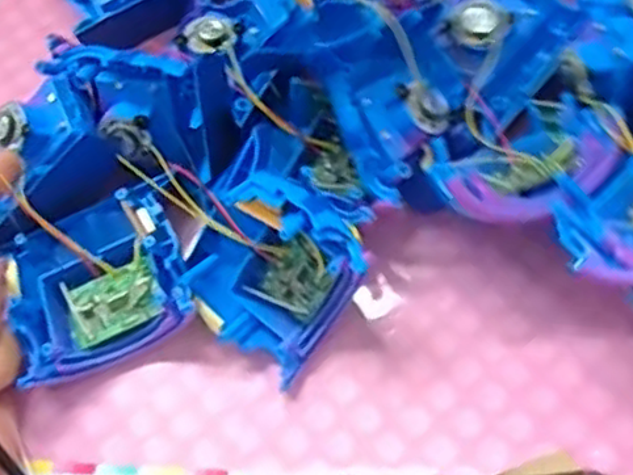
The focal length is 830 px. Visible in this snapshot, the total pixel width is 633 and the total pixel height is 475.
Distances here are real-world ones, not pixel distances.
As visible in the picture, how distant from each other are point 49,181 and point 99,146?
3.0 cm

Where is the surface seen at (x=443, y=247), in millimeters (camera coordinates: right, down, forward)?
(64, 4, 419)

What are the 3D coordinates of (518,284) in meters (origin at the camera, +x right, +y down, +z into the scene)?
(0.098, 0.022, 0.404)

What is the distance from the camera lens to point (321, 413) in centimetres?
38.9

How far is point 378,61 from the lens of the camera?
1.300 feet

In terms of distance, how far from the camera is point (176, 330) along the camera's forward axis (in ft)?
1.319

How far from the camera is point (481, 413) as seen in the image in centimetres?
37.9

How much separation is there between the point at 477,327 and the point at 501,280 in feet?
0.088

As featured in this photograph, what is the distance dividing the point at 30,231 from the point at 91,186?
0.133 feet

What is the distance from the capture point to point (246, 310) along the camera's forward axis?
0.397m

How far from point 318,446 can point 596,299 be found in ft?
0.475

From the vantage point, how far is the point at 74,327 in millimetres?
407

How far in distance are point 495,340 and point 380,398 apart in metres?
0.061

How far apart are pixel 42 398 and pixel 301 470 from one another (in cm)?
12.6

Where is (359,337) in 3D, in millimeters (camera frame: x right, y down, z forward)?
(21, 46, 402)

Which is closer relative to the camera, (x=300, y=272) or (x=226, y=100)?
(x=300, y=272)

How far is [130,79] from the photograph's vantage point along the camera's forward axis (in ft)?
1.319

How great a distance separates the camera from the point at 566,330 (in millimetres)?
390

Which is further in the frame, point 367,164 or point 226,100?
point 226,100

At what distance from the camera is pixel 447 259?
1.367 ft
